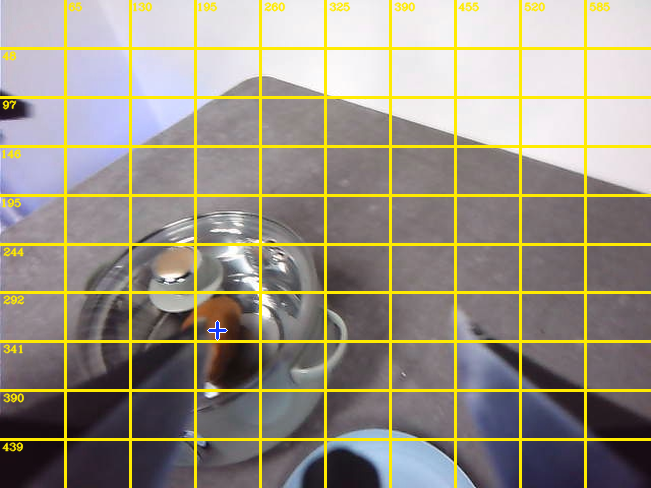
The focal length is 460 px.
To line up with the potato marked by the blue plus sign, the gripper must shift left.
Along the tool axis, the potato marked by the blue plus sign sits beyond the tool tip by 0.295 meters.
